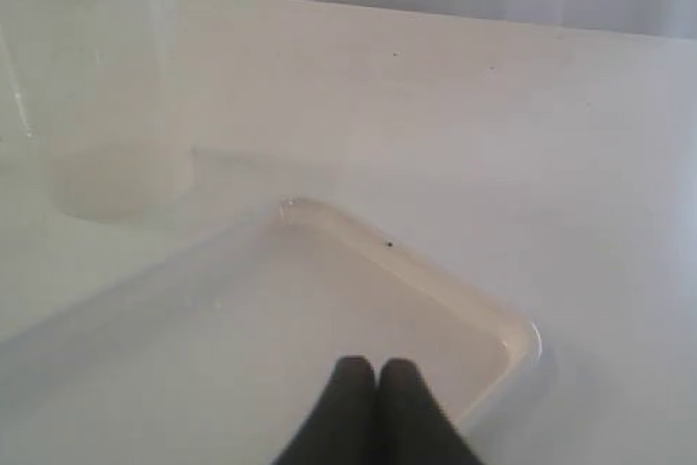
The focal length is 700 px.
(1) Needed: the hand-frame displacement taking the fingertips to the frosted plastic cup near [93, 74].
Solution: left by 5.0 inches, up by 1.3 inches, forward by 9.2 inches
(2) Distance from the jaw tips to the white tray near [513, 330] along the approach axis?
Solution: about 7.3 inches
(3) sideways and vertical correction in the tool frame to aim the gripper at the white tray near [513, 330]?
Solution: right by 2.6 inches, down by 3.0 inches
